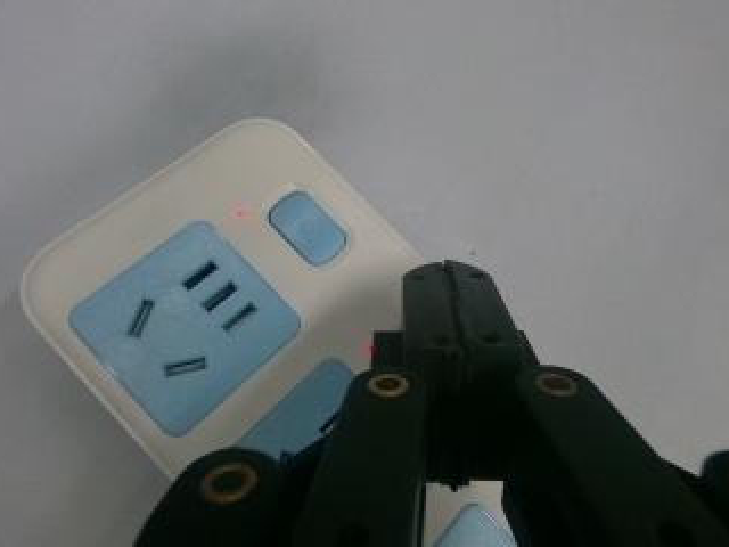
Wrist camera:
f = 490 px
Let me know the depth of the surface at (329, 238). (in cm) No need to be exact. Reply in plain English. Roughly 12 centimeters.
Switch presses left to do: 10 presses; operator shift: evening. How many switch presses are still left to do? There are 10 presses left to do.
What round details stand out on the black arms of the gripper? Brass-coloured rings
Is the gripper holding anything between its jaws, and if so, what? Nothing visible, jaws closed
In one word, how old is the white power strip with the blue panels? Unknown
